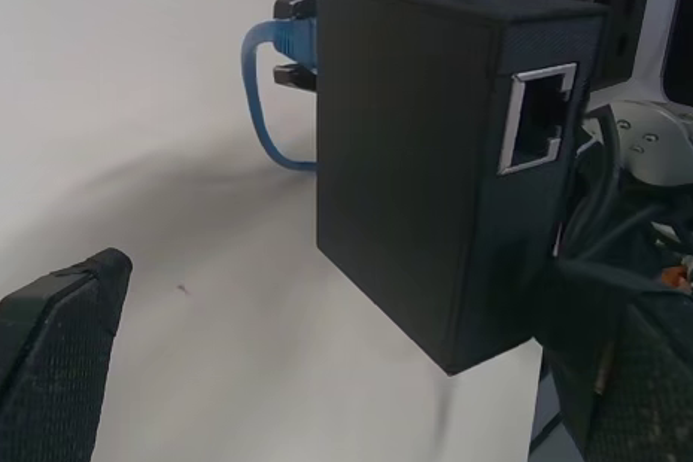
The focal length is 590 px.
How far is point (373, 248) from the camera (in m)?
0.12
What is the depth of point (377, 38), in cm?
10.2
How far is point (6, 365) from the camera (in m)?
0.06
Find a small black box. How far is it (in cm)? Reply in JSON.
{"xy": [453, 87], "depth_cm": 8.9}
